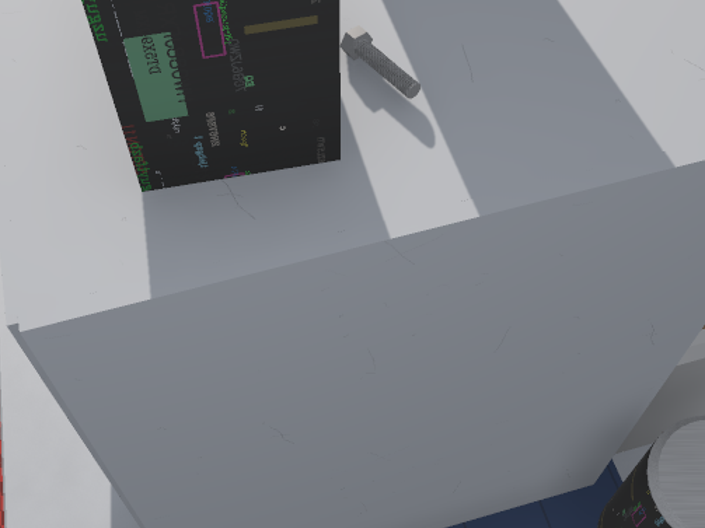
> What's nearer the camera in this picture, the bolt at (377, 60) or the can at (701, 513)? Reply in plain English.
Of the can at (701, 513) and the bolt at (377, 60), the one nearer the lens is the bolt.
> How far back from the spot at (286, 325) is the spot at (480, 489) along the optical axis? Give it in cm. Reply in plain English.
Taking the spot at (286, 325) as the reference, the spot at (480, 489) is farther away by 20.3cm.
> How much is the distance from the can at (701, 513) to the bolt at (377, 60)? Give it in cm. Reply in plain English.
The actual distance between the can at (701, 513) and the bolt at (377, 60) is close to 27.6cm.
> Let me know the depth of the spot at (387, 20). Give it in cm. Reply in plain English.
The range from the camera to the spot at (387, 20) is 30.2cm.
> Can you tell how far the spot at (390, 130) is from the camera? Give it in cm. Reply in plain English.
The camera depth at the spot at (390, 130) is 27.2cm.
